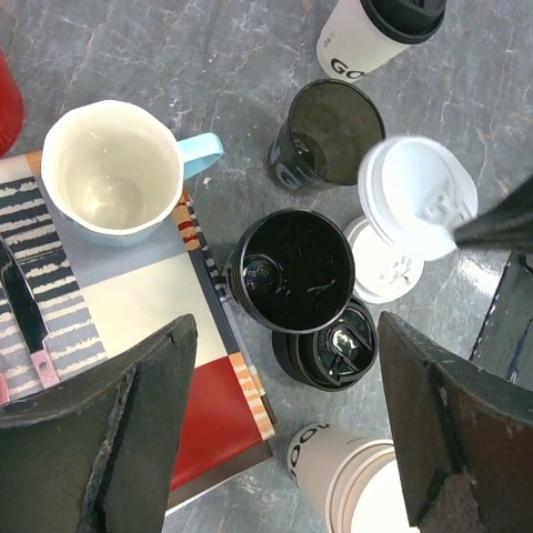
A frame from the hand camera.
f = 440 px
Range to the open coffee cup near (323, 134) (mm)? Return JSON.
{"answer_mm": 417}
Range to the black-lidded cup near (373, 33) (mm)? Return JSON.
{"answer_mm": 372}
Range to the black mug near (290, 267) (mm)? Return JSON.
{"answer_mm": 388}
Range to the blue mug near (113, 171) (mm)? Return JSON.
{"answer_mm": 334}
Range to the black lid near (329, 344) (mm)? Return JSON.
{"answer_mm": 373}
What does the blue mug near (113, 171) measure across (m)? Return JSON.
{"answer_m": 0.083}
